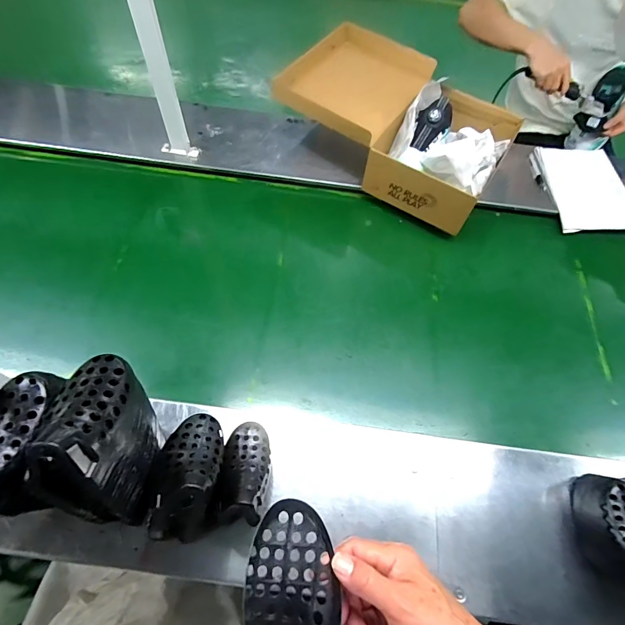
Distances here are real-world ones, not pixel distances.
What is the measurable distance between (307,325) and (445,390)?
29.0 cm

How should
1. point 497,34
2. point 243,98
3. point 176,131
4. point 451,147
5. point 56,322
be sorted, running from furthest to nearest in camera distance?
point 243,98 > point 497,34 > point 176,131 > point 451,147 > point 56,322

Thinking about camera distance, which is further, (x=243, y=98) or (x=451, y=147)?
(x=243, y=98)

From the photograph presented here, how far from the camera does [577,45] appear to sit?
3.558ft

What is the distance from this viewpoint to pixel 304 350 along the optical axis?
71.5 cm

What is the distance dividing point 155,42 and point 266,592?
87.7 centimetres

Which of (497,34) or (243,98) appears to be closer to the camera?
(497,34)

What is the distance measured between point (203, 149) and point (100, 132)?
10.01 inches

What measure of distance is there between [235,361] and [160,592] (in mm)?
518

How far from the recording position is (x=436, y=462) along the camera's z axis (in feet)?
1.99

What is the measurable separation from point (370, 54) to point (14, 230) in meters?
0.92

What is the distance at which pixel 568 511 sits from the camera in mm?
580

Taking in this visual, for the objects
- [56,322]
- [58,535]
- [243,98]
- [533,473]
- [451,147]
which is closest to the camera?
[58,535]

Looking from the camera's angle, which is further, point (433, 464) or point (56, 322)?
point (56, 322)

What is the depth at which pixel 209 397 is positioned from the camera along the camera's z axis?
0.66 meters

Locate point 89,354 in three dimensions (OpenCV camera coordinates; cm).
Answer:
(-41.1, 7.8, 69.0)

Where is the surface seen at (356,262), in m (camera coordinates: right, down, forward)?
(0.097, -0.110, 0.825)

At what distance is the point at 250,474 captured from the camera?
1.634ft

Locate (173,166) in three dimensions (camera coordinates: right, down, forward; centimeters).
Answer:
(-33.6, -35.2, 90.5)

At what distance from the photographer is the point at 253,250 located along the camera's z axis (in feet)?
2.68

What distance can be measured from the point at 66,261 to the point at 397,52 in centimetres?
89.5

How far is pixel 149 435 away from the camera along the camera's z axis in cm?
46.3

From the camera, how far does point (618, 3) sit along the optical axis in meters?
0.94
